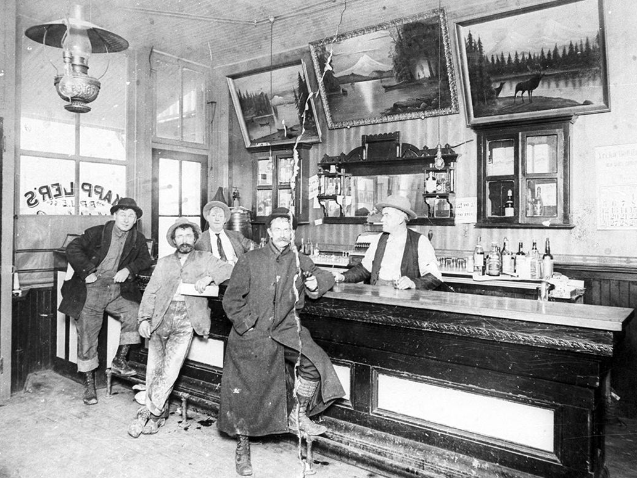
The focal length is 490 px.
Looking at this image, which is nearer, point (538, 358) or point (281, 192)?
point (538, 358)

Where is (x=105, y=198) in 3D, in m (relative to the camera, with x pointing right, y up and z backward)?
(-2.29, 0.44, -5.25)

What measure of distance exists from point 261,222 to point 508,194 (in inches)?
122

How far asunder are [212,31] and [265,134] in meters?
1.43

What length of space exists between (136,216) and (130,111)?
1.85 m

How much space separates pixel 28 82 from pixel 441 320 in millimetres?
4449

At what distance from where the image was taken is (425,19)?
192 inches

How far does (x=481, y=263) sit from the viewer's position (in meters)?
4.79

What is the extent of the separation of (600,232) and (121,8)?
5079mm

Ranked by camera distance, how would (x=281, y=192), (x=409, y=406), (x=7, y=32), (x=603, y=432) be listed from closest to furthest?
(x=603, y=432), (x=409, y=406), (x=7, y=32), (x=281, y=192)

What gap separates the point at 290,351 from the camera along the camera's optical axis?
9.21 feet

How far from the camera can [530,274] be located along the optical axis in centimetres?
450

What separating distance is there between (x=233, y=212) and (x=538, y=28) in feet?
12.5

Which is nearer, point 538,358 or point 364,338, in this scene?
point 538,358

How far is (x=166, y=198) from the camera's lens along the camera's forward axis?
6.14 m

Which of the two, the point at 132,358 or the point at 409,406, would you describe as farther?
the point at 132,358

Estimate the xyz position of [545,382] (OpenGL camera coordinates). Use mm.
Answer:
(1027, -651, -2244)

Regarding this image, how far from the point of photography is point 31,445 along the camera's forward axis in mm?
3104

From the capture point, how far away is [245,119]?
6.67 m

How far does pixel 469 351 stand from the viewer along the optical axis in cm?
244

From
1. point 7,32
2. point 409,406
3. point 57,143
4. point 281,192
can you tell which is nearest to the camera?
point 409,406

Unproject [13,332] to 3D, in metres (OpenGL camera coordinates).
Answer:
(-2.75, -0.85, -4.39)

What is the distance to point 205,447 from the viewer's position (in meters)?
3.08
